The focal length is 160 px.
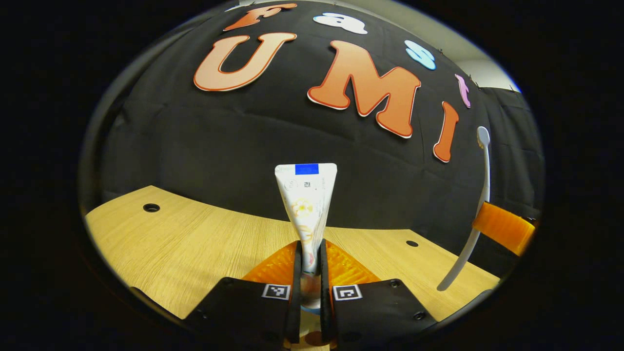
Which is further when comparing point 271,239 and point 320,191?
point 271,239

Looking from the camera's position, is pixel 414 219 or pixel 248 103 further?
pixel 414 219

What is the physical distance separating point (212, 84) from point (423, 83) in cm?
84.0

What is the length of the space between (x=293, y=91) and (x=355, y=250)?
1.853ft

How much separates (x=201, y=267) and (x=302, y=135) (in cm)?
45.1

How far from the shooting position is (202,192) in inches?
17.10

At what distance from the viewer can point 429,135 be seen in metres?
0.495

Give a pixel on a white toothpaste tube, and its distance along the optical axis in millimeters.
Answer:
(307, 209), 114 millimeters

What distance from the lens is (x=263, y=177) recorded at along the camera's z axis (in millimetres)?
454

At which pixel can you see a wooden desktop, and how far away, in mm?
(195,248), 234 mm

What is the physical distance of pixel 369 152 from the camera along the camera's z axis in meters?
0.478

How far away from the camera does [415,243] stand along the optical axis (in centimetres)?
51.3

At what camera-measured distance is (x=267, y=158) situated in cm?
43.8

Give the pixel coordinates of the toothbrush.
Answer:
(485, 194)

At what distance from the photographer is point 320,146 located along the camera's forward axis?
450mm

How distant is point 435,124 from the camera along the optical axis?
1.593ft

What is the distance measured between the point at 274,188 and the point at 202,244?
284 millimetres

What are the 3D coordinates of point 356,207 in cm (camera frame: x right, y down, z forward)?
(15.9, 11.6, 53.7)

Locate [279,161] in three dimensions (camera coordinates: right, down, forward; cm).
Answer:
(-9.5, -5.9, 44.6)

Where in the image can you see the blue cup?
(310,306)

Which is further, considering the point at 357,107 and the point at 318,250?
the point at 357,107
